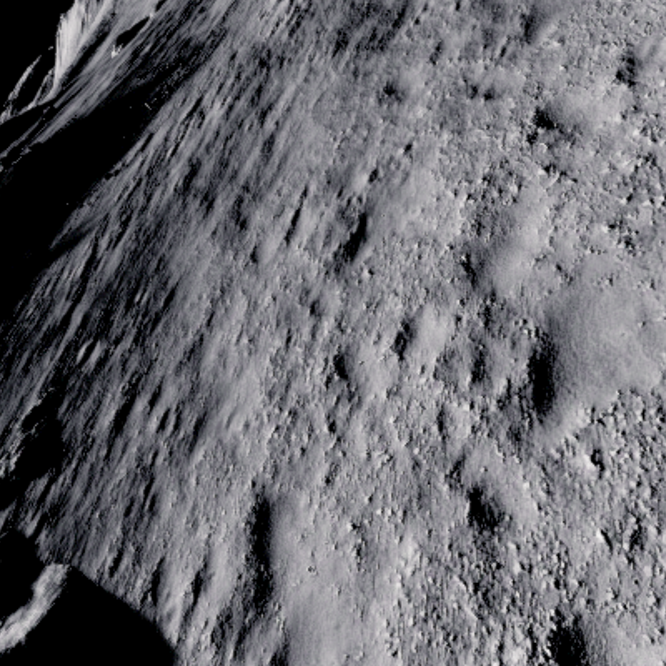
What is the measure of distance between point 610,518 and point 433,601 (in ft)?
5.64

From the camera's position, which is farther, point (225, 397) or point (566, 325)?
point (225, 397)

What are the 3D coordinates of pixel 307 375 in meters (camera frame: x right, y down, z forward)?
(-0.37, 0.58, 7.63)

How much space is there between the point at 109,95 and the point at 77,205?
13.3m

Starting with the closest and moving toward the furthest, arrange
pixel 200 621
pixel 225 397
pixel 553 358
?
1. pixel 553 358
2. pixel 200 621
3. pixel 225 397

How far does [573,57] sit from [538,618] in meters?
6.55

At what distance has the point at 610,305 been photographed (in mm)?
4964

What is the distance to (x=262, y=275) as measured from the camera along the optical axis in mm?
9854

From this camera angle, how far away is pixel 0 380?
17154 mm

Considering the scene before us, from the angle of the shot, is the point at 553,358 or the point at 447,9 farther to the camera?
the point at 447,9

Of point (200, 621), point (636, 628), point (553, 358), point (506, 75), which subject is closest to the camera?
point (636, 628)

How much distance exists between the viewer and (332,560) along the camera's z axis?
591 cm

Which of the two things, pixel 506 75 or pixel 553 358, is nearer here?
pixel 553 358

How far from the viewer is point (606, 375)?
15.4ft

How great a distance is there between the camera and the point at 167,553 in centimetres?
797

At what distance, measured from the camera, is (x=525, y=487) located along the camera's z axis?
479 centimetres

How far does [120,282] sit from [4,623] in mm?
8317

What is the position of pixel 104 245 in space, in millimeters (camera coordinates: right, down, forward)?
(-7502, -2907, 17261)

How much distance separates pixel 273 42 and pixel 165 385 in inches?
476

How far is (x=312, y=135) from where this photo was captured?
11.2 meters

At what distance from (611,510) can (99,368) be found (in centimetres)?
1150

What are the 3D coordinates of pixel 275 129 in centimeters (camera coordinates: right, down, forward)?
(-142, -505, 1280)

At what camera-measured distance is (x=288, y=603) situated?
6061 mm
